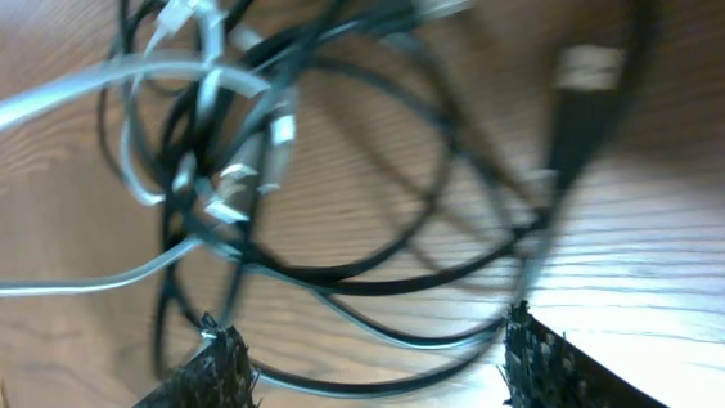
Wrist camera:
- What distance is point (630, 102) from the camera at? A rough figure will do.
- about 13 cm
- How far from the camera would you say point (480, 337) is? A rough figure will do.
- about 18 cm
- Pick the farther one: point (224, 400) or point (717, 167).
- point (717, 167)
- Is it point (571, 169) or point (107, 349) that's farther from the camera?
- point (107, 349)
